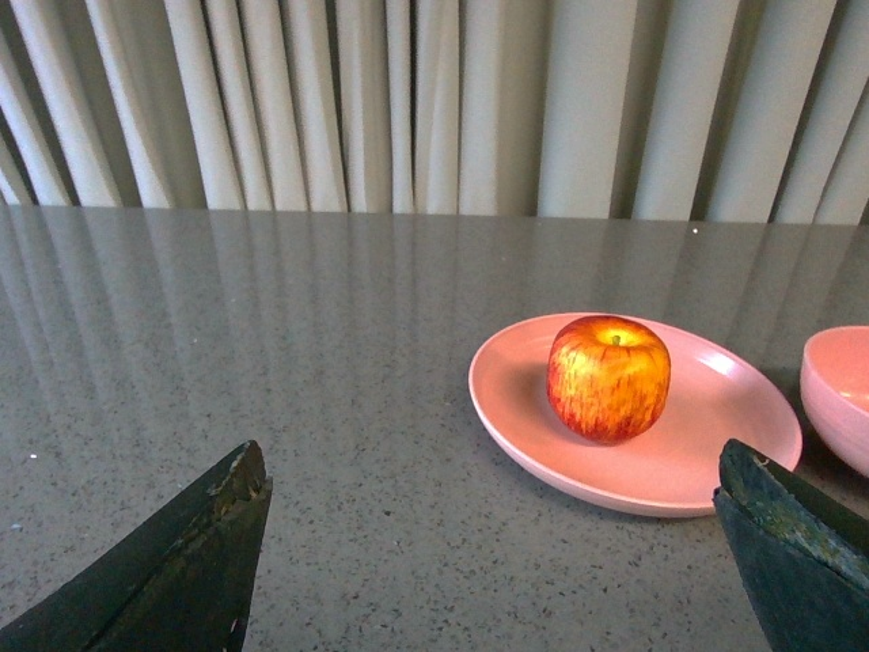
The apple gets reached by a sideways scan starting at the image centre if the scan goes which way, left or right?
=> right
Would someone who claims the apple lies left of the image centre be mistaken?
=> yes
